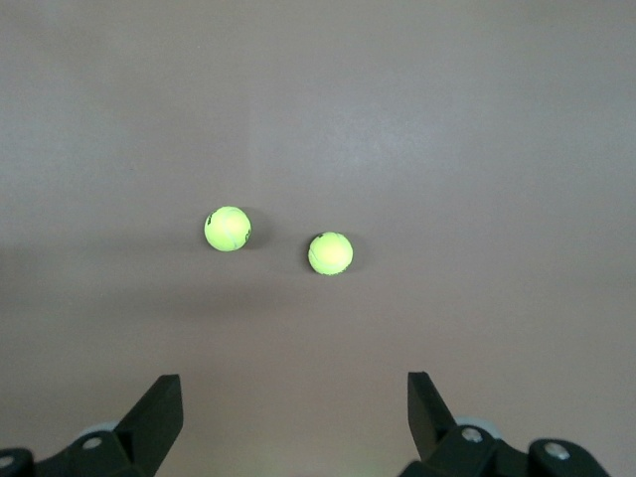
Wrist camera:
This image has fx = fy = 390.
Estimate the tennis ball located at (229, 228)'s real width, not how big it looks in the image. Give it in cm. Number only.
6.6
